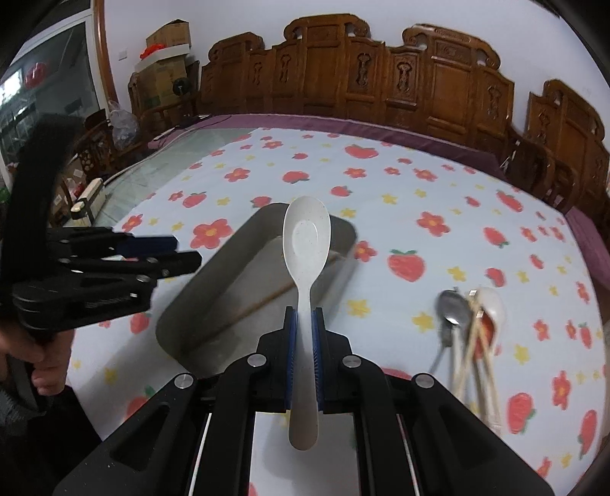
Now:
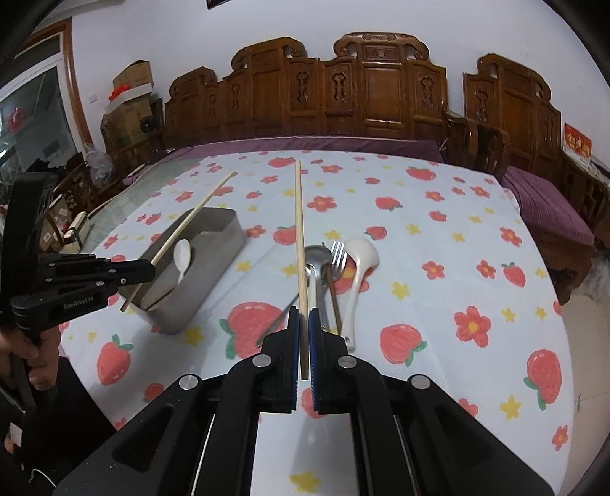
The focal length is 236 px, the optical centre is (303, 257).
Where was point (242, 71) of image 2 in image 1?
[295, 41]
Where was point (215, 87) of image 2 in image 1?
[262, 55]
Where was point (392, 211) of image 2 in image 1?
[501, 248]
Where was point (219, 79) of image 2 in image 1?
[268, 47]
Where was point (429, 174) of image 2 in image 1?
[517, 204]
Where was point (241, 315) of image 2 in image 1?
hidden
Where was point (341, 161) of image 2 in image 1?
[431, 166]
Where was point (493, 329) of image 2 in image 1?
[571, 392]
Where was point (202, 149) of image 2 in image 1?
[242, 119]
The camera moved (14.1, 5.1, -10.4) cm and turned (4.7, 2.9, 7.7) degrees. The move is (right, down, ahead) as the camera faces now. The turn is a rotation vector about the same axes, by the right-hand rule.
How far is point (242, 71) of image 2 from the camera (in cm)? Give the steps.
Same point in image 1: (295, 41)
Lens distortion: too large to triangulate
Depth ≈ 114.9 cm
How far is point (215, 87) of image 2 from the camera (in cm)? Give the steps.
Same point in image 1: (262, 55)
Lens distortion: too large to triangulate
Depth ≈ 126.8 cm
